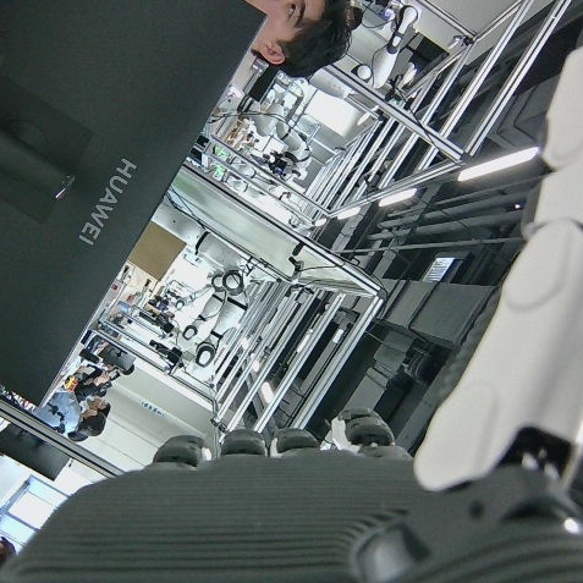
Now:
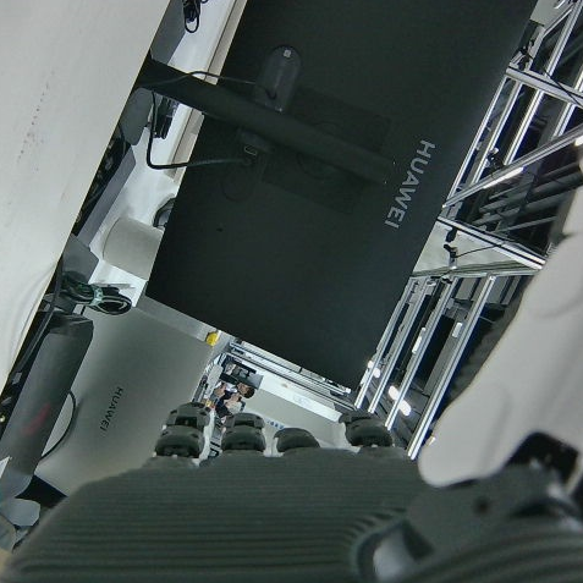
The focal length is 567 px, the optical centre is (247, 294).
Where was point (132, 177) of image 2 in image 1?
out of view
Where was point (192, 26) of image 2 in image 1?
out of view
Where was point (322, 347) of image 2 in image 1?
[7, 357]
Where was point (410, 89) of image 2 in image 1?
[115, 103]
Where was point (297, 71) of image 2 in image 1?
[2, 61]
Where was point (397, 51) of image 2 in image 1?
[107, 61]
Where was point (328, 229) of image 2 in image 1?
[20, 234]
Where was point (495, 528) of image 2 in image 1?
on the gripper
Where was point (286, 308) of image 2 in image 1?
out of view
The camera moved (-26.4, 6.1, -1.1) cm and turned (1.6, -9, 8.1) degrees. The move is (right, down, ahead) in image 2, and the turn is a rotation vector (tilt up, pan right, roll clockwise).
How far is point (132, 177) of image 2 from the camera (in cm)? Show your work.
In image 1: out of view, so can't triangulate
Depth ~ 87.7 cm
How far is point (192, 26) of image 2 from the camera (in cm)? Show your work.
In image 1: out of view, so can't triangulate
Depth ~ 80.1 cm
